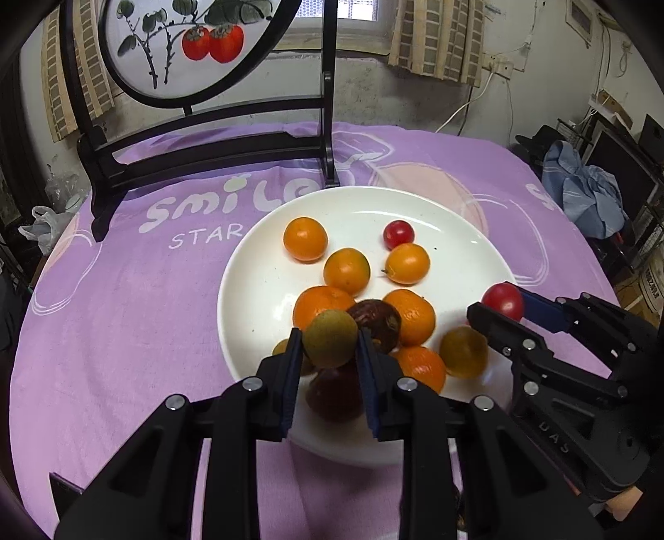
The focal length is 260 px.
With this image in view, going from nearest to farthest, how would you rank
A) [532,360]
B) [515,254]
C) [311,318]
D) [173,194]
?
[532,360], [311,318], [515,254], [173,194]

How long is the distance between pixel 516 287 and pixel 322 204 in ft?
0.63

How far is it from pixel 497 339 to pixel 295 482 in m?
0.15

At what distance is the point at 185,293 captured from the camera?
0.21 metres

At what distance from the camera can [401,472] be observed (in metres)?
0.13

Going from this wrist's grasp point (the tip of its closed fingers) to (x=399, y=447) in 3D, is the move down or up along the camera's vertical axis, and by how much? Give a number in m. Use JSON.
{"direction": "down", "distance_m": 0.073}

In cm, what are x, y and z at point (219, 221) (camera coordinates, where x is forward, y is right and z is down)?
(25.8, -11.9, -5.7)

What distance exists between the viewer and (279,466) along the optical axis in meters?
0.13

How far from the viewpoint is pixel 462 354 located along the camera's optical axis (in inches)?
5.94

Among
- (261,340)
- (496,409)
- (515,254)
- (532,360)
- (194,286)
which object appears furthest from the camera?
(515,254)

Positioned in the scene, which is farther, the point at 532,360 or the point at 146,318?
the point at 146,318

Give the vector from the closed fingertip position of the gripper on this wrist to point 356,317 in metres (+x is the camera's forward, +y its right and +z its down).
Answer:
(0.008, 0.016, -0.011)

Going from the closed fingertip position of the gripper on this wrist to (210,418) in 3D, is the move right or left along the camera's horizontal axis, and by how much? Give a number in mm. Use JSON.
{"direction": "left", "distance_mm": 37}

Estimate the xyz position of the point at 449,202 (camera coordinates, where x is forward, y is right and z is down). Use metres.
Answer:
(0.288, 0.153, -0.089)

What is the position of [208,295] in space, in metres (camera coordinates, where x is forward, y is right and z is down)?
(0.207, -0.106, 0.020)

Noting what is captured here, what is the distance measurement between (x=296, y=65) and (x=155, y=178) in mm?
684

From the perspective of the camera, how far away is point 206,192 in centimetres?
29.5

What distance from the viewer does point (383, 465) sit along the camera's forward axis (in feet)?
0.37

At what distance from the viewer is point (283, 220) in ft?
0.78

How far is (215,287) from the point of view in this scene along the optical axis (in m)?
0.21

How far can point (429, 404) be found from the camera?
0.209ft

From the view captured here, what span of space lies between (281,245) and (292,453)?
17.4 centimetres

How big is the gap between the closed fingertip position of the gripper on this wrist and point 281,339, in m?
0.07

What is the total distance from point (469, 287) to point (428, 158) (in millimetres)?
228

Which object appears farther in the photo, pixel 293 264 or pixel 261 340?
pixel 293 264

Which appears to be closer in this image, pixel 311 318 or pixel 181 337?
pixel 311 318

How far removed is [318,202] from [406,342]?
0.535ft
